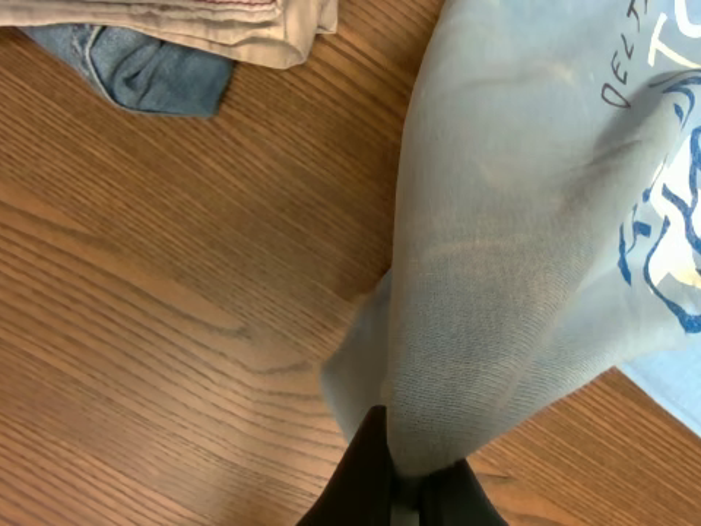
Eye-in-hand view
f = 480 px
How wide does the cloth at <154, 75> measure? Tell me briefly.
From the image, the width of the cloth at <154, 75> is estimated at 3.1 cm.
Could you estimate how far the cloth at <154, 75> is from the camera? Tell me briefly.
In this image, the depth of the cloth at <154, 75> is roughly 20.8 cm.
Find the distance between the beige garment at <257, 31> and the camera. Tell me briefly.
Relative to the camera, the beige garment at <257, 31> sits at a depth of 19.5 cm.
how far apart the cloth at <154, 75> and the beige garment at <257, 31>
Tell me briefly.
The estimated distance from the beige garment at <257, 31> to the cloth at <154, 75> is 5.3 cm.
